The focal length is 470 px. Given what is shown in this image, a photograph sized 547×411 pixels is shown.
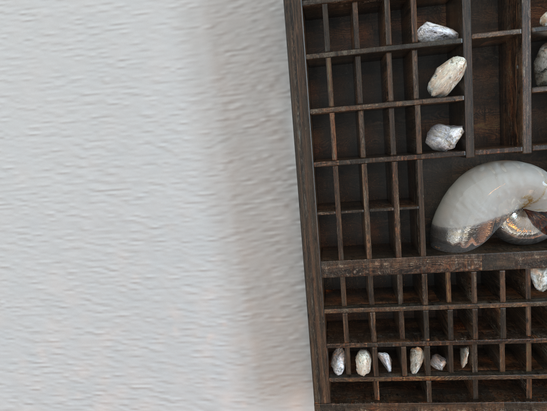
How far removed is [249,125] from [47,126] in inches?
8.3

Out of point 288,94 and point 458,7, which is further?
point 288,94

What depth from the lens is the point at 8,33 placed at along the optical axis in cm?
48

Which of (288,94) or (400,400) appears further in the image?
(288,94)

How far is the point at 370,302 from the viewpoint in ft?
1.32

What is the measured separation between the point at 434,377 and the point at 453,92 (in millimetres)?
241

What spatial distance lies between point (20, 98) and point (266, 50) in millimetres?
259

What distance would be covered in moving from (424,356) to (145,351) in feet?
0.92

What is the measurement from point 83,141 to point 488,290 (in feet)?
1.35

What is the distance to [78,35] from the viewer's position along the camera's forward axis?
0.47 m

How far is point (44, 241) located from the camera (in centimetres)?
50

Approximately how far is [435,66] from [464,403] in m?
0.29

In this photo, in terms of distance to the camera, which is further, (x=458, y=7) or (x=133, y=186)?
(x=133, y=186)

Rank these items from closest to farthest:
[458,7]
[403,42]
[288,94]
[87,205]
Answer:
[458,7] < [403,42] < [288,94] < [87,205]

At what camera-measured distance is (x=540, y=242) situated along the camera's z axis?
40 centimetres

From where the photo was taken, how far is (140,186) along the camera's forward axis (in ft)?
1.58

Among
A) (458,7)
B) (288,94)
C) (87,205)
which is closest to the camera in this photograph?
(458,7)

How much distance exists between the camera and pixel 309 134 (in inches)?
15.2

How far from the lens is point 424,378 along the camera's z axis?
40 cm

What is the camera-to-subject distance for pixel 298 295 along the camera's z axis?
18.5 inches

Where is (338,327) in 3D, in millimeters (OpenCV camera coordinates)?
(61, 116, 442)

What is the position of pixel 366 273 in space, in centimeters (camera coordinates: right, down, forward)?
(8, 6, 40)

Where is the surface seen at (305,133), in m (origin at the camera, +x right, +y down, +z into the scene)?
(0.03, -0.06, 0.39)
